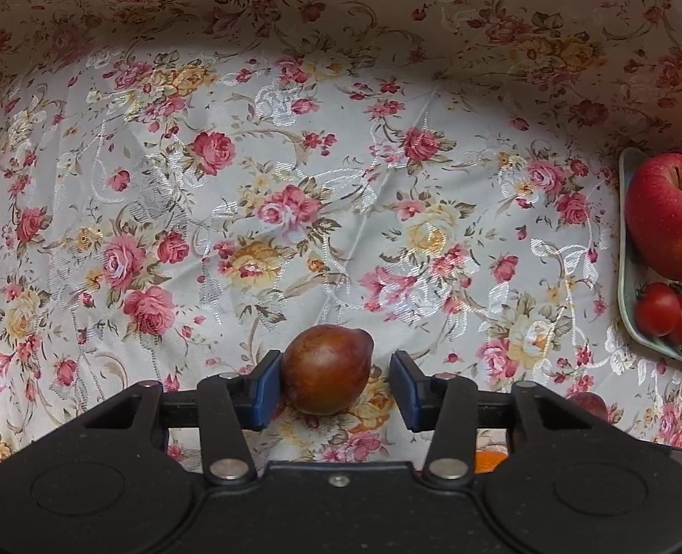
What's the depth of the spot at <592, 194> in this frame in cm? A rough figure will do. Don't use digits.
Twenty centimetres
Tell me the distance from the viewpoint to the spot at <99, 134>. I need it in cm. A rough figure will do. Don't use digits.
Eighteen centimetres
What distance separates the spot at <332, 62> from the camera in cm? A rough figure will do. Don't use digits.
Twenty centimetres
Depth reading at the spot at <546, 400> in cm? A rough figure will do. Don't use digits.
Eight centimetres
What is the distance between the camera and the spot at <320, 399> in cm? A rough figure will do. Don't use digits.
Fourteen centimetres
quick q: the spot at <194, 115> under 30 centimetres from the cam? Yes or no?
Yes
